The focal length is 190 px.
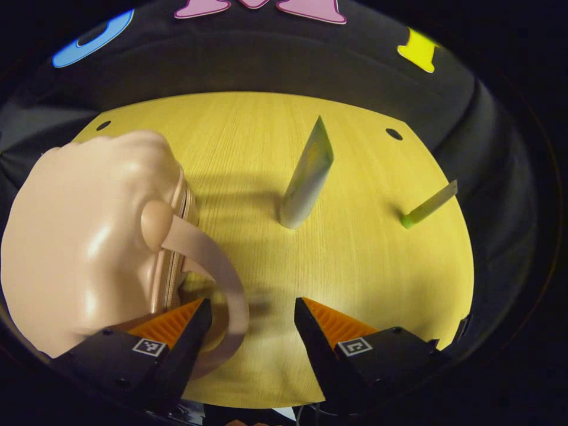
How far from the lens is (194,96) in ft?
1.33

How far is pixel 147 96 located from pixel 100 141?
510 mm

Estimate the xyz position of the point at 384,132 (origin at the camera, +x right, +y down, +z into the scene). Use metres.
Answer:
(0.299, -0.257, 0.446)

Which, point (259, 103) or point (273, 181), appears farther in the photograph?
point (259, 103)

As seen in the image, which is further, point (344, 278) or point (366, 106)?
point (366, 106)

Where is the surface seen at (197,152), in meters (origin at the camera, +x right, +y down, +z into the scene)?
(-0.150, -0.125, 0.298)

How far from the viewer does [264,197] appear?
274 millimetres

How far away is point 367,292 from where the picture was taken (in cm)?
22.5

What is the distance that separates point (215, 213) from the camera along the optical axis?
9.77 inches

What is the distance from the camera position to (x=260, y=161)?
30.7 centimetres

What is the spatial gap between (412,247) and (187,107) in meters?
0.61

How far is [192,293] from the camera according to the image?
0.19 metres

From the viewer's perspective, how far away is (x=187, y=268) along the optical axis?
15.3 cm

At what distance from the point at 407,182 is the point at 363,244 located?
0.750 feet

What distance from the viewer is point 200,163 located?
0.944 feet

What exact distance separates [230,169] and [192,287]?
21.0 centimetres

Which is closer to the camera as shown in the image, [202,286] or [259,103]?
[202,286]

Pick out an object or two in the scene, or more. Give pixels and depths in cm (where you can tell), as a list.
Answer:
- suitcase [81,248]
- thin green tube [428,207]
- large pale tube [309,174]
- counter [377,278]: 23.8 cm
